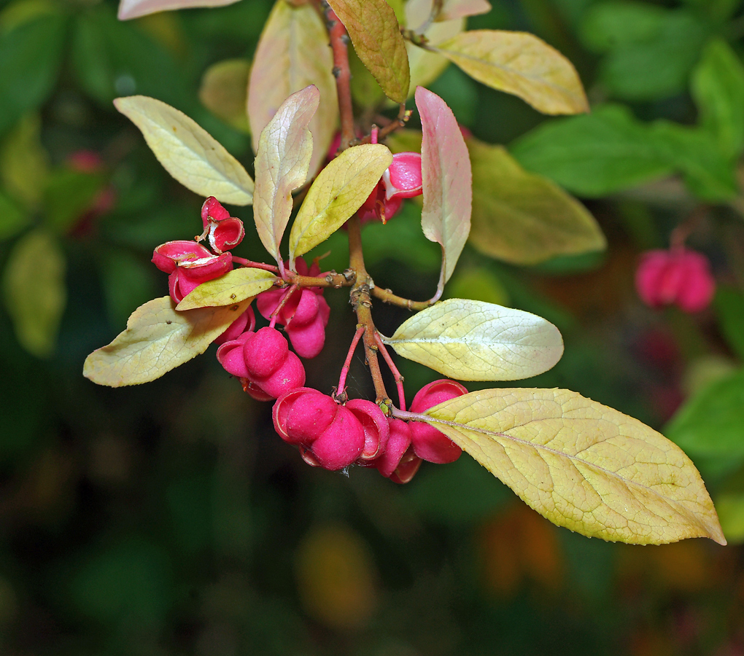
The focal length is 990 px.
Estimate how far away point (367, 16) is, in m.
0.151
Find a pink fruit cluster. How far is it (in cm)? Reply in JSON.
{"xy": [364, 432], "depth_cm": 14.8}
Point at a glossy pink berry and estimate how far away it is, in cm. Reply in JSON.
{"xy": [427, 433], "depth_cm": 15.7}
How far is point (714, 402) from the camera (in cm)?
24.0
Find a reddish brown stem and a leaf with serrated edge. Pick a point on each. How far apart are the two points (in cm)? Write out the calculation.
Reddish brown stem: pixel (342, 76), depth ~ 18.0 cm
Leaf with serrated edge: pixel (583, 464), depth ~ 14.6 cm
Difference in the image plane ~ 7.5 cm
Depth difference = 18.0 - 14.6 = 3.4 cm
Total distance = sqrt(difference in the image plane**2 + depth difference**2) = sqrt(7.5**2 + 3.4**2) = 8.2 cm
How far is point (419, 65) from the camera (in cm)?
20.2
